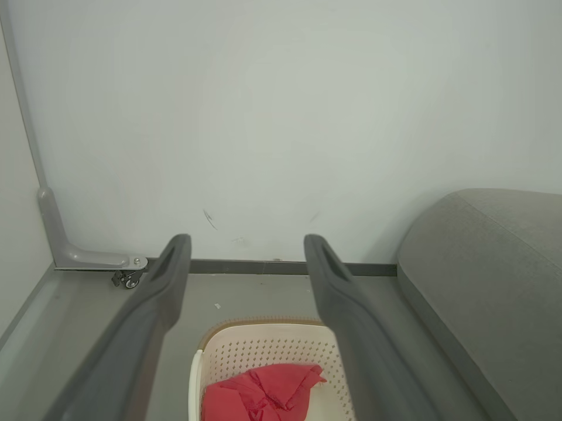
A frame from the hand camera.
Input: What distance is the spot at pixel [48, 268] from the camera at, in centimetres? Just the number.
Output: 55.3
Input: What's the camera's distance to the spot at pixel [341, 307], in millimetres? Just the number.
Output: 78
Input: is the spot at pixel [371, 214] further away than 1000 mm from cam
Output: no
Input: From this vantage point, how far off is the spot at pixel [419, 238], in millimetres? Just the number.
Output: 699
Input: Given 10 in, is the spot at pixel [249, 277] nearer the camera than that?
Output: no
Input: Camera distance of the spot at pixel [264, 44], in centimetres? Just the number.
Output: 49.2
